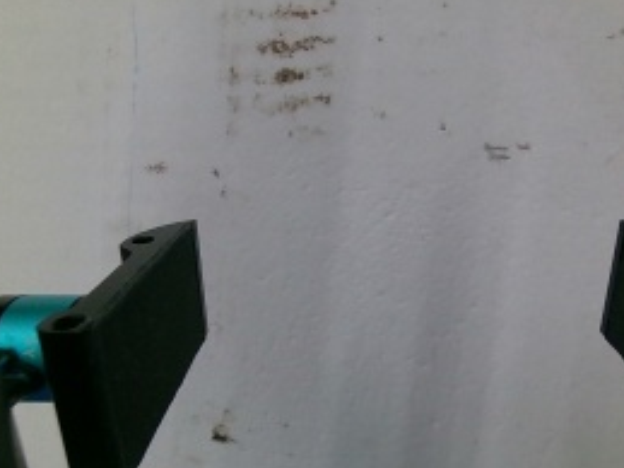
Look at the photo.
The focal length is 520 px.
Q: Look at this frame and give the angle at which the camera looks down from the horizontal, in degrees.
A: 79 degrees
